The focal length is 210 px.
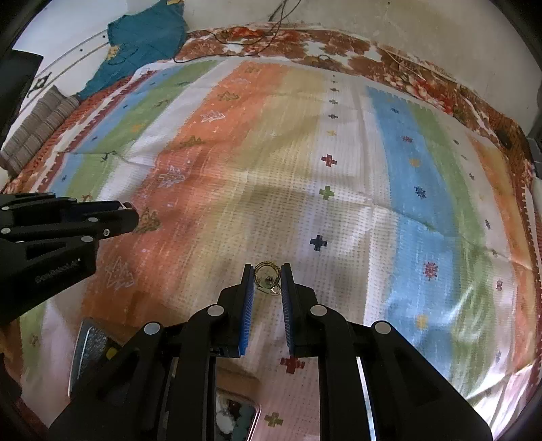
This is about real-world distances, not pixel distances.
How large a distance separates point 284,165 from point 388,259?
6.22 inches

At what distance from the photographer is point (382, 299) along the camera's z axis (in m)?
0.169

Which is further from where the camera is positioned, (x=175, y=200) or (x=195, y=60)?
(x=195, y=60)

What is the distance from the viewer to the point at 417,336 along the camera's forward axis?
5.84 inches

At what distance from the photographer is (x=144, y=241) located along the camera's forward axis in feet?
0.644

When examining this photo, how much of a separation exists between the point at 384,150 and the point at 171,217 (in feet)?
1.002

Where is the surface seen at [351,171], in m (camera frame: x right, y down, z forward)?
(0.101, -0.063, 0.241)

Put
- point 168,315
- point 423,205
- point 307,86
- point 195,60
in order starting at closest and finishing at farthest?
point 168,315 < point 423,205 < point 307,86 < point 195,60

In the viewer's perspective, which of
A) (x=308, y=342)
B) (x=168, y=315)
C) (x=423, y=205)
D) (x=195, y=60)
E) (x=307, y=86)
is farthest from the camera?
(x=195, y=60)

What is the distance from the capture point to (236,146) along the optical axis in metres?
0.261

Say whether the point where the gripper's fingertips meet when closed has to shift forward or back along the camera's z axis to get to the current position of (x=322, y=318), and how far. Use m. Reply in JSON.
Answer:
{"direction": "back", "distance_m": 0.056}

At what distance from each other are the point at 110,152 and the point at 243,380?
0.375 meters

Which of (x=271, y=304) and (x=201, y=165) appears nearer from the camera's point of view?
(x=271, y=304)

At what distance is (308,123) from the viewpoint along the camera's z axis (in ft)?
0.944

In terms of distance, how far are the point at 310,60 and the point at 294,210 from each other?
1.687 feet

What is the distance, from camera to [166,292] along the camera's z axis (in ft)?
0.568

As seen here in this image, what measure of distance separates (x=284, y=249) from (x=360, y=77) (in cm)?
52.1

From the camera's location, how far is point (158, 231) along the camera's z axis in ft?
0.667

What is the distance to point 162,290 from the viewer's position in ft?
0.570

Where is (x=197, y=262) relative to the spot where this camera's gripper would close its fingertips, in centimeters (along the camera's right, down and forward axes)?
(-7.1, 0.2, 6.0)

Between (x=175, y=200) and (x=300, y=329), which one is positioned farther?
(x=175, y=200)

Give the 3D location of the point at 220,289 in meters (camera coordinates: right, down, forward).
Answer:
(-0.046, 0.061, 0.178)

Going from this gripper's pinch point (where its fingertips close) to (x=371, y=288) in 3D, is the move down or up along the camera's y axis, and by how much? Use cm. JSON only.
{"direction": "down", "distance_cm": 2.6}

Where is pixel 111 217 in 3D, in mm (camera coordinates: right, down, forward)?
(-103, -3, 106)

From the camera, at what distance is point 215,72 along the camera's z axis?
0.387 meters

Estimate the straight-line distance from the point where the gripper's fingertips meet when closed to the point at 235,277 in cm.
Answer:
6.4

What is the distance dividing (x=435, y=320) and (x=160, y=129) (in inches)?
18.21
